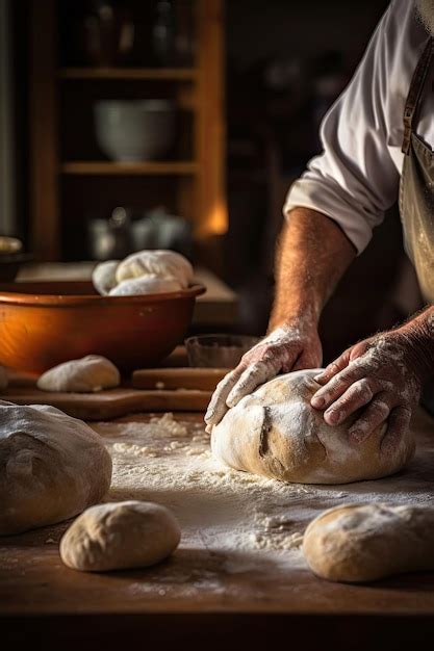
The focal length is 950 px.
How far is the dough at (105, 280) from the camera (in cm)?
221.3
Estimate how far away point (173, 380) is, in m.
1.950
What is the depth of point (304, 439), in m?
1.462
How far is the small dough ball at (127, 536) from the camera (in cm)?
108.7
